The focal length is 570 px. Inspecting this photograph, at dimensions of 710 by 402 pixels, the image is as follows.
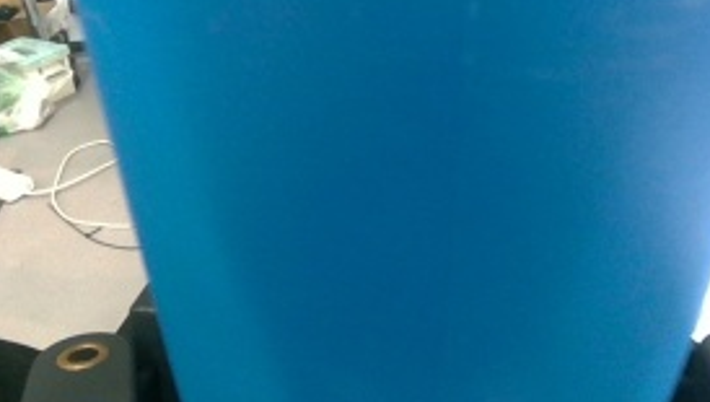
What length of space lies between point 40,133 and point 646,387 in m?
2.83

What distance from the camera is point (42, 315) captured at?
1458 mm

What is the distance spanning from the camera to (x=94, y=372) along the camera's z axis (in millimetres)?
71

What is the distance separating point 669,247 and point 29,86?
3200 millimetres

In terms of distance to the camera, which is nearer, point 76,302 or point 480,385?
point 480,385

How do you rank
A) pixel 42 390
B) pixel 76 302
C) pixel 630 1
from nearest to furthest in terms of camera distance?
1. pixel 630 1
2. pixel 42 390
3. pixel 76 302

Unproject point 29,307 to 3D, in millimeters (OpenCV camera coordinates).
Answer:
(-887, 290, 1489)

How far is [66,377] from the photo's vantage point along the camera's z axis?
0.229ft

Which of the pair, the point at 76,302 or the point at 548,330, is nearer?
the point at 548,330

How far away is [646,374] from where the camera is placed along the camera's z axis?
6.1 centimetres

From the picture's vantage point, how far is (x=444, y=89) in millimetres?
43

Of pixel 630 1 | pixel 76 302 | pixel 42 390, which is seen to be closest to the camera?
pixel 630 1

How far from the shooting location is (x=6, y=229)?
1833mm

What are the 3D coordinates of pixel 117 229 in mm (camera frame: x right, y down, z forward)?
(-761, 92, 1778)

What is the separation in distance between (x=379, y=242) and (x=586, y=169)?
0.02 metres

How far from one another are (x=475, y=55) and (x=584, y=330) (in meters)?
0.03

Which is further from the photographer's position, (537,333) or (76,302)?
(76,302)

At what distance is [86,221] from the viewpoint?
1.84m

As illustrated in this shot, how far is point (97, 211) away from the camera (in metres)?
1.89

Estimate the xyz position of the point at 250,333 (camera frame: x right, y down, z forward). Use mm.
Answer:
(-10, 13, 55)

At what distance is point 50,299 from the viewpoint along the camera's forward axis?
4.953 feet

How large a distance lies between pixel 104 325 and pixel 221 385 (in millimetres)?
1514

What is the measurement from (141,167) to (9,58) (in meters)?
3.38
